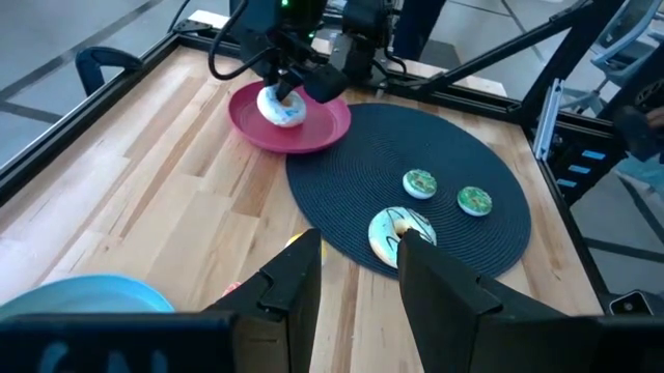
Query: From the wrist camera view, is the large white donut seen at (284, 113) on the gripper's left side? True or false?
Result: true
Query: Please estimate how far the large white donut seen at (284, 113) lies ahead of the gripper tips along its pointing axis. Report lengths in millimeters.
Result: 425
